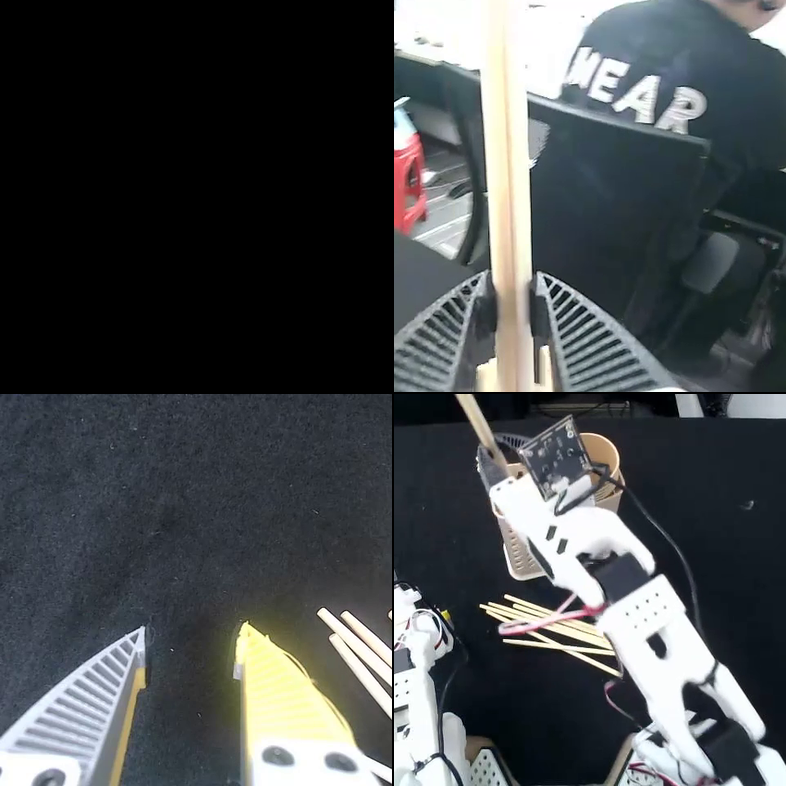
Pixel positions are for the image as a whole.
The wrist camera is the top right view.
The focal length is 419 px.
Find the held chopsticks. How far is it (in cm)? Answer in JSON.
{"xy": [506, 160], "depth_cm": 12.1}
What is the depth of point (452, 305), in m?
0.11
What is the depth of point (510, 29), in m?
0.11
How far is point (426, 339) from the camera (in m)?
0.10
